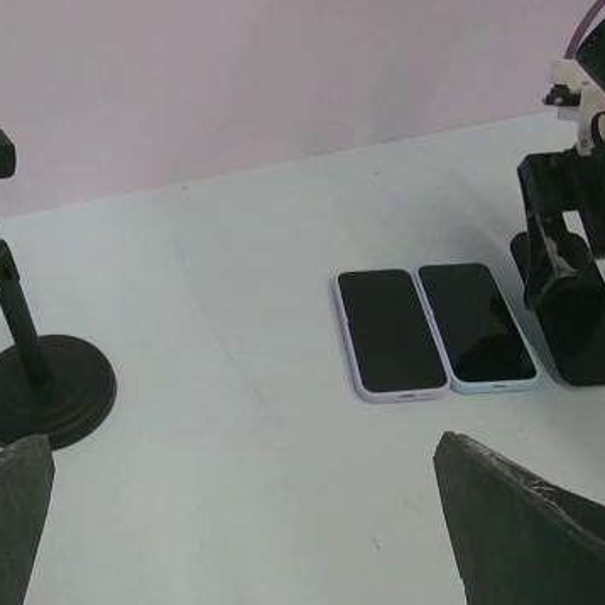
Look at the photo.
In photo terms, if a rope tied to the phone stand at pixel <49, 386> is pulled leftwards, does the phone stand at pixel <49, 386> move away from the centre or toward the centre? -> away from the centre
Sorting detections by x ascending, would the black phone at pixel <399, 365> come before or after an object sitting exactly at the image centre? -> after
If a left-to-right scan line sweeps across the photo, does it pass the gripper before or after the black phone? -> before
